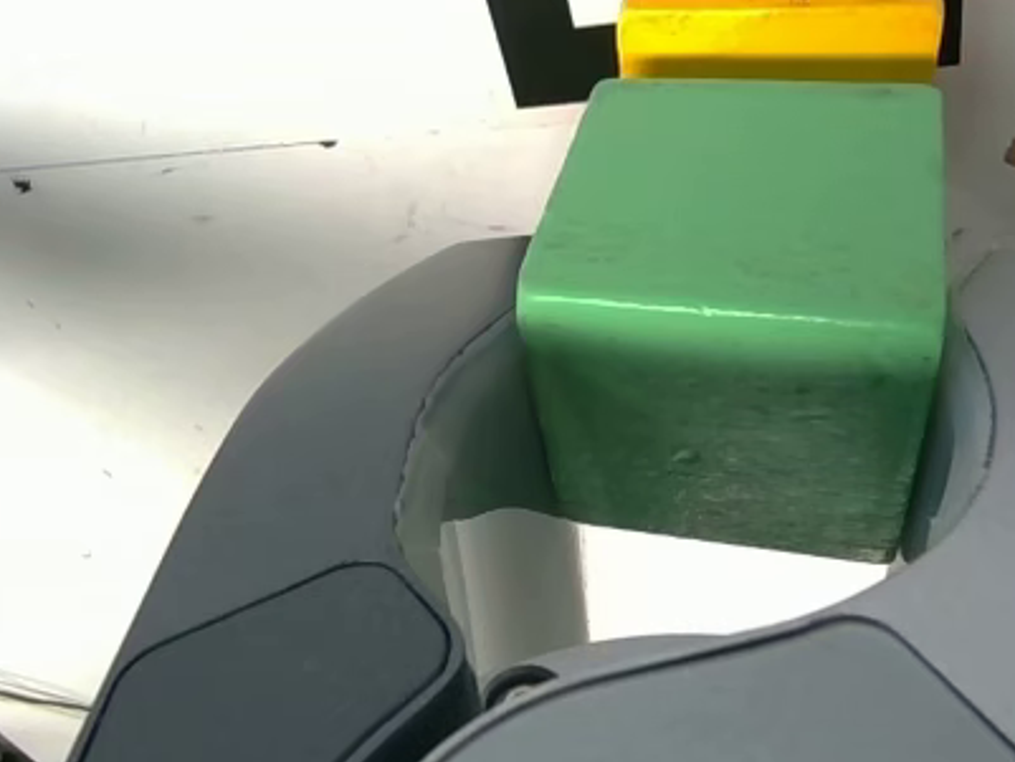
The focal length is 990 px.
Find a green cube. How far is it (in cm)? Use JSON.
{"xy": [732, 284], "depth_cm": 9.6}
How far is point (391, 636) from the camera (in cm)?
7.2
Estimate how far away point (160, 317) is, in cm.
31.4
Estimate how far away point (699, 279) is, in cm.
9.6
